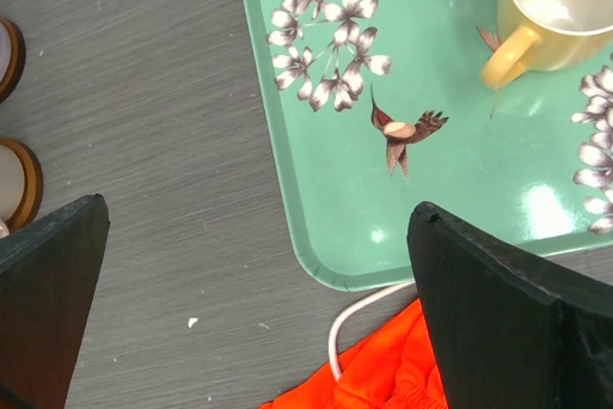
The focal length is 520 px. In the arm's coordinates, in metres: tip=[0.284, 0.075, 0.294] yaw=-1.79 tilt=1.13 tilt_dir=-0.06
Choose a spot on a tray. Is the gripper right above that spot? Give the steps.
Tray: pixel (596, 165)
Spot straight below the gripper: (370, 247)
Offset right in the picture ≈ 0.164 m
Offset up in the picture ≈ 0.055 m
Picture right, in the arm's axes = (cos(yaw), sin(yaw)) = (cos(-1.79), sin(-1.79)) = (-0.217, -0.976)
Picture up, in the arm's axes = (-sin(yaw), cos(yaw)) = (0.976, -0.217)
Move = offset right × picture right + offset up × picture up = 0.164 × (-0.217, -0.976) + 0.055 × (0.976, -0.217) = (0.018, -0.172) m
Target = tip + move = (0.284, 0.075) + (0.018, -0.172) = (0.302, -0.097) m
Distance to move = √(0.018² + (-0.172)²) = 0.173 m
Lined up (within 0.02 m)? 0.173 ≥ 0.02, so no
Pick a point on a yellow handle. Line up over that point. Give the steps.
Yellow handle: pixel (504, 67)
Spot straight below the gripper: (370, 247)
Offset right in the picture ≈ 0.097 m
Offset up in the picture ≈ 0.104 m
Picture right, in the arm's axes = (cos(yaw), sin(yaw)) = (cos(-1.79), sin(-1.79)) = (-0.217, -0.976)
Picture up, in the arm's axes = (-sin(yaw), cos(yaw)) = (0.976, -0.217)
Move = offset right × picture right + offset up × picture up = 0.097 × (-0.217, -0.976) + 0.104 × (0.976, -0.217) = (0.080, -0.117) m
Target = tip + move = (0.284, 0.075) + (0.080, -0.117) = (0.364, -0.042) m
Distance to move = √(0.080² + (-0.117)²) = 0.142 m
Lined up before moving (within 0.02 m)? 0.142 ≥ 0.02, so no
